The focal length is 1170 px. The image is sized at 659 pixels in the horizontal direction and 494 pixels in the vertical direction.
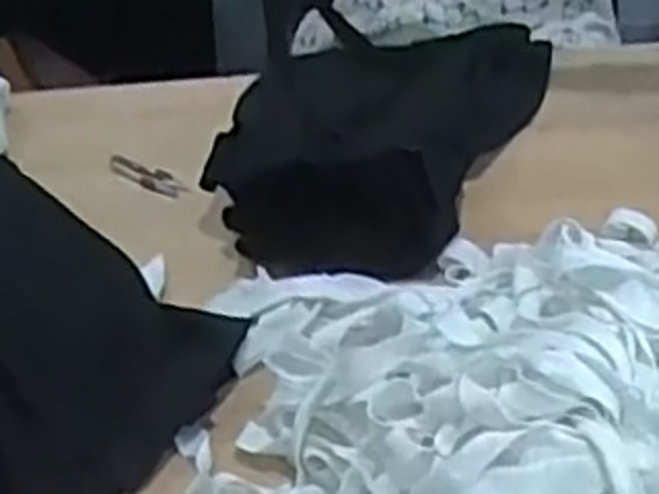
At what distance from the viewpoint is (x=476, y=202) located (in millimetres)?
1003

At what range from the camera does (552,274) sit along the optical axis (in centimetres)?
73.5

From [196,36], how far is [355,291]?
1.285 meters

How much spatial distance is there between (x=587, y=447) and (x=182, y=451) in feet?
0.962

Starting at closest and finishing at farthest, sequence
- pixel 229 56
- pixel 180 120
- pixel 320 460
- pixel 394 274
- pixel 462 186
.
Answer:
pixel 320 460 < pixel 394 274 < pixel 462 186 < pixel 180 120 < pixel 229 56

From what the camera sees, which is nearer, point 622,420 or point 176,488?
point 622,420

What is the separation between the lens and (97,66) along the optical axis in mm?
2005

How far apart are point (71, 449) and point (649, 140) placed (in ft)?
1.925

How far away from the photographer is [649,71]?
1.159m

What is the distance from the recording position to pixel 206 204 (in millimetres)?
1045

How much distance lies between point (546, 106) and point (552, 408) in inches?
21.71

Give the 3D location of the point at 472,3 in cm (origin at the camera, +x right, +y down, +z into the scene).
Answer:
(15.7, -26.7, 128.2)

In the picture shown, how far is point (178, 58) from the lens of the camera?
206.7 cm

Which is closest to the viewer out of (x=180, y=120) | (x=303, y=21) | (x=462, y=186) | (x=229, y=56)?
(x=462, y=186)

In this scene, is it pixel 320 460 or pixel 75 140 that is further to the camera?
pixel 75 140

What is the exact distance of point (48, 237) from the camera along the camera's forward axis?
83.1 centimetres

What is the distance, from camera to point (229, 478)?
716 millimetres

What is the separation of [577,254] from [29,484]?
36.7cm

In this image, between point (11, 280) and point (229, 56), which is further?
point (229, 56)

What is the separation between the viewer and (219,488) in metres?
0.714

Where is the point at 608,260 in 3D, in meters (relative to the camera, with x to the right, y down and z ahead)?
(0.171, 0.008, 0.714)

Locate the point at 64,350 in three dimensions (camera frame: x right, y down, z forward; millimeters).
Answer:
(-175, 69, 789)

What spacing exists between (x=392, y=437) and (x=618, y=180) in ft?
1.501
